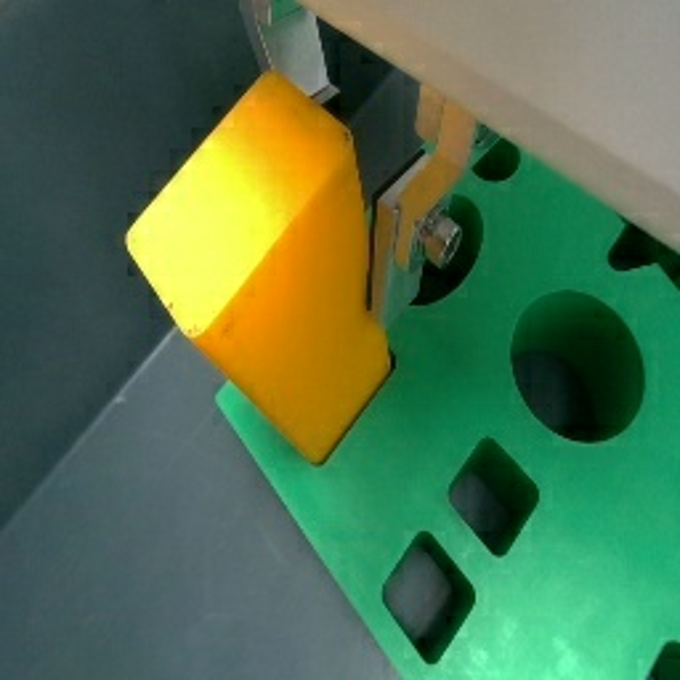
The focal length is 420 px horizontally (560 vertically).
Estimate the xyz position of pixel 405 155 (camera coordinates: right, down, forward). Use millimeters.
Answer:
(50, -96, 286)

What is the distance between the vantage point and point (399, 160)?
285mm

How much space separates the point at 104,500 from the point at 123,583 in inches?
1.51

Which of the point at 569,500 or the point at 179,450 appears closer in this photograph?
the point at 569,500

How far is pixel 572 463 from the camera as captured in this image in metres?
0.17

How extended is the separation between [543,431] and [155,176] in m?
0.22

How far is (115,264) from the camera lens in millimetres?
235

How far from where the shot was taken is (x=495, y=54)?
6.6 cm

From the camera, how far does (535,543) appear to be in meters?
0.16

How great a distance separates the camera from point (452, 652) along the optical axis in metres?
0.15

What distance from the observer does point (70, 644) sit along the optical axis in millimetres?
218

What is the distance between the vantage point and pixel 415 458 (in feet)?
0.60

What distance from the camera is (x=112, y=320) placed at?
24.4 cm

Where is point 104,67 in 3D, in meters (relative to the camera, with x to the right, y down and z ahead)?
(-0.111, -0.100, 0.201)

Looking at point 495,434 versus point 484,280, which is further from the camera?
point 484,280

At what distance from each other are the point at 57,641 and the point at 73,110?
0.21 meters

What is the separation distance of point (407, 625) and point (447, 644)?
0.05m

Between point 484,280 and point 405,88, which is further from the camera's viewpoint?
point 405,88

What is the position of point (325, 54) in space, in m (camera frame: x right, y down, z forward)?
(-0.005, -0.142, 0.273)

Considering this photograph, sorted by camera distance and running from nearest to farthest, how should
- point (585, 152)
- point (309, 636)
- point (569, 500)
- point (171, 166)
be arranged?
point (585, 152) → point (569, 500) → point (309, 636) → point (171, 166)

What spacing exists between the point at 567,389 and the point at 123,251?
0.823 ft

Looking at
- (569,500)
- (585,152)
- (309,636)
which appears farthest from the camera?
(309,636)

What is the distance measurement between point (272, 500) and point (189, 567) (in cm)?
5.1
